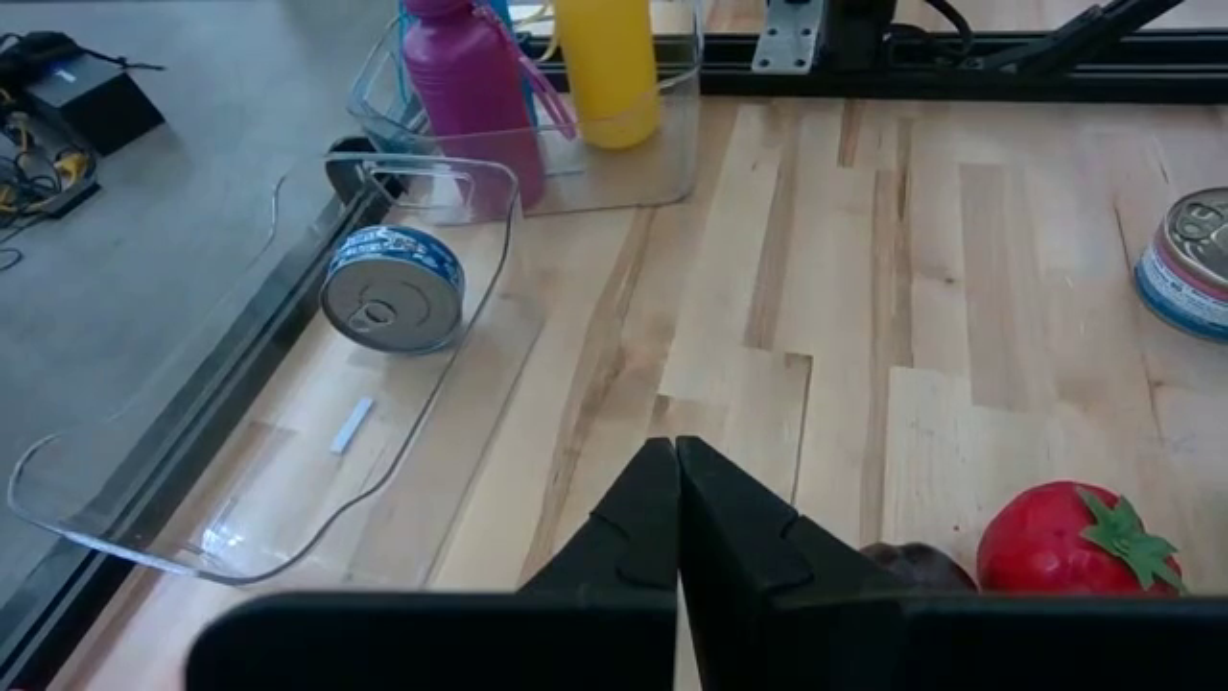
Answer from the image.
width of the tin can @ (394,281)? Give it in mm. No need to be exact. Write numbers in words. Eighty-four millimetres.
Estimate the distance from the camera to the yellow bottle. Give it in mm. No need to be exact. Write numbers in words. Four hundred sixty-one millimetres.
